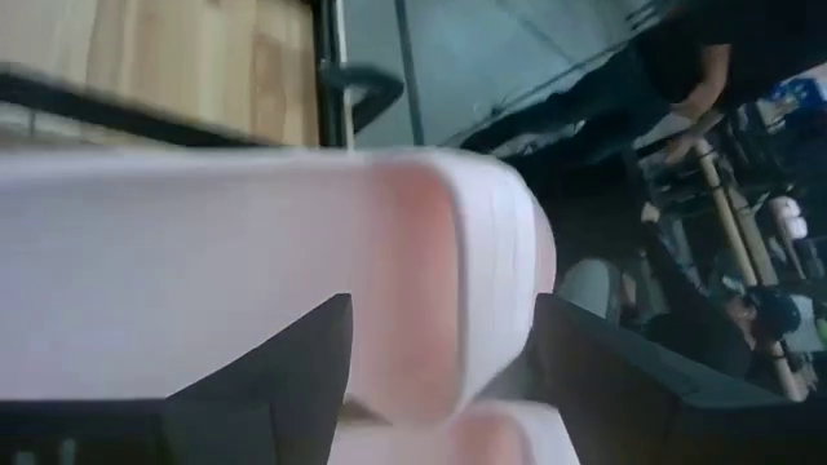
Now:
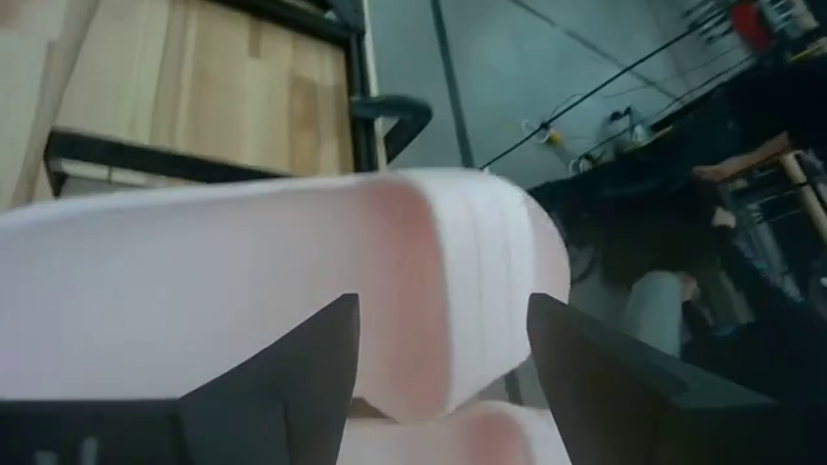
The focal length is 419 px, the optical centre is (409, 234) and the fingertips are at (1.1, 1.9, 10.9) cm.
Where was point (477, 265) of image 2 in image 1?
[492, 260]
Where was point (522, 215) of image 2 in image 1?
[529, 209]
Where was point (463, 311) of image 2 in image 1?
[474, 309]
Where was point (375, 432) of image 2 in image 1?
[367, 434]
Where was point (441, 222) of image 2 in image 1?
[461, 211]
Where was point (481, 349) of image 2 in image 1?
[487, 349]
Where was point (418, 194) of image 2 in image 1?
[438, 178]
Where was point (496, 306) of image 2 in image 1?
[504, 305]
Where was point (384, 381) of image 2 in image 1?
[379, 382]
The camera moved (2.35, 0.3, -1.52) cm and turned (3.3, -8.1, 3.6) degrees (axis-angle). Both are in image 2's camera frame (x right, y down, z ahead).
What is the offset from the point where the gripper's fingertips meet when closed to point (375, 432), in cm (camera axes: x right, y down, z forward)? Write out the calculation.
In image 1: (367, 434)
Lens distortion: small
Corrected for the turn = (367, 434) rotated by (-3.3, 8.1, -3.6) degrees = (440, 465)
Disparity in x = 440 − 375 = 65 px
Pixels from centre = 440 − 409 = 31 px
Depth = (focal length × move right − pixels from centre × move ahead) / disparity = (419 × 2.35 − 31 × (-1.52)) / 65 = (984.65 − (-47.12)) / 65 = 1031.77 / 65 = 15.9 cm
Right of the camera = (x − centre x) × depth / focal length = (375 − 409) × 15.9 / 419 = -1.3 cm
Down from the camera = (y − centre y) × depth / focal length = (432 − 234) × 15.9 / 419 = 7.5 cm
From the fingertips = (right, down, depth) − fingertips = (-1.3, 7.5, 15.9) − (1.1, 1.9, 10.9) = (-2.4, 5.6, 5.0) cm
If I closed now, would that point be between the fingertips? no
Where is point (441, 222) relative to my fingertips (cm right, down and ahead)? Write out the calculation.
In image 1: (461, 211)
Lens distortion: small
Corrected for the turn = (461, 211) rotated by (-3.3, 8.1, -3.6) degrees = (522, 230)
Disparity in x = 522 − 441 = 81 px
Pixels from centre = 522 − 409 = 113 px
Depth = (focal length × move right − pixels from centre × move ahead) / disparity = (419 × 2.35 − 113 × (-1.52)) / 81 = (984.65 − (-171.76)) / 81 = 1156.41 / 81 = 14.3 cm
Right of the camera = (x − centre x) × depth / focal length = (441 − 409) × 14.3 / 419 = 1.1 cm
Down from the camera = (y − centre y) × depth / focal length = (222 − 234) × 14.3 / 419 = -0.4 cm
From the fingertips = (right, down, depth) − fingertips = (1.1, -0.4, 14.3) − (1.1, 1.9, 10.9) = (0.0, -2.3, 3.4) cm
If I closed now, would that point be between the fingertips? no
